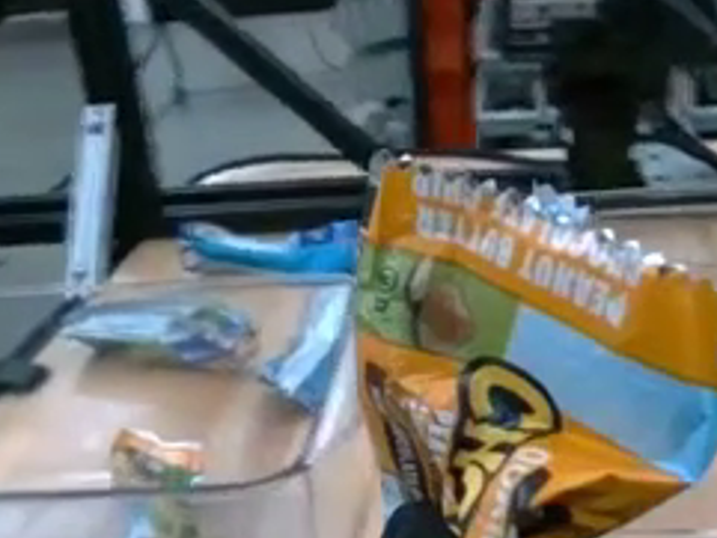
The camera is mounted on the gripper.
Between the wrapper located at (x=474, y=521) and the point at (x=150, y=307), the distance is 0.499 m.
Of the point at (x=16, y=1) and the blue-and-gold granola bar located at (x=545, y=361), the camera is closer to the blue-and-gold granola bar located at (x=545, y=361).
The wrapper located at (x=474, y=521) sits 0.090 m from the camera.
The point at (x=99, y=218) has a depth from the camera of 0.703 m.
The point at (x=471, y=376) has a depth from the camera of 0.102 m.
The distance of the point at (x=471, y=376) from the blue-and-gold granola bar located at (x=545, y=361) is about 0.008 m.
